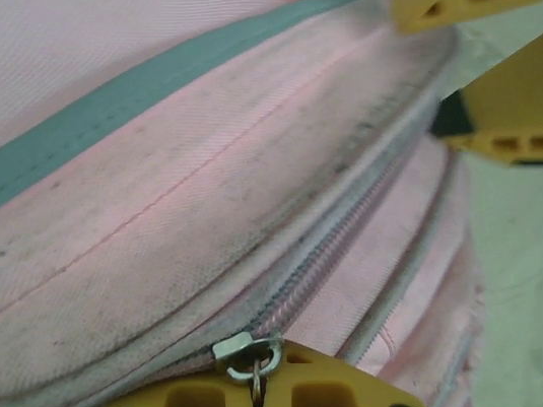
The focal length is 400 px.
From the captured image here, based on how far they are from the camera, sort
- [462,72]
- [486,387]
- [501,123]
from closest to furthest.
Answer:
[501,123] → [486,387] → [462,72]

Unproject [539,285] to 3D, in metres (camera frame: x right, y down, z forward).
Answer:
(0.186, 0.057, 0.280)

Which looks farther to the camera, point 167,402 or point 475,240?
point 475,240

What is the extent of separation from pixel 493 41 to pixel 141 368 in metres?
0.406

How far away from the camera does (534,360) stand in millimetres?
256

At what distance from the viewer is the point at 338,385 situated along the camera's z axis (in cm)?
7.1

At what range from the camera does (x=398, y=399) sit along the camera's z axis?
65 mm

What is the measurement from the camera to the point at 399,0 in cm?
11.7

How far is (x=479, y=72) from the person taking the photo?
342 mm

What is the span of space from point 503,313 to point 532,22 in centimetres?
29.0

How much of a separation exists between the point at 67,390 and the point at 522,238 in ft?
1.019

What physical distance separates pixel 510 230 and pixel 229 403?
0.287 meters

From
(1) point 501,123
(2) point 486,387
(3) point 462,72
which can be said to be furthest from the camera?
(3) point 462,72

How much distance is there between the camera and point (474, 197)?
0.954ft

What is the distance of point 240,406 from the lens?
6.3cm

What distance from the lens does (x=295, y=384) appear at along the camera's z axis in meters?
0.071

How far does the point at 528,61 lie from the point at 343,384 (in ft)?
0.482

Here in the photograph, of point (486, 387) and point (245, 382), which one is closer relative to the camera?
point (245, 382)

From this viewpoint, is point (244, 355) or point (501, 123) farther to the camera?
point (501, 123)

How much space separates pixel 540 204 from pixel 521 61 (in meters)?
0.195

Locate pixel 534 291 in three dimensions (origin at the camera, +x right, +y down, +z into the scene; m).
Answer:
(0.180, 0.061, 0.277)

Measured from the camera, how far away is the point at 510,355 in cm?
25.2

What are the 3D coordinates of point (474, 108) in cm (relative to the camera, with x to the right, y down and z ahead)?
(7.8, -3.6, 15.6)
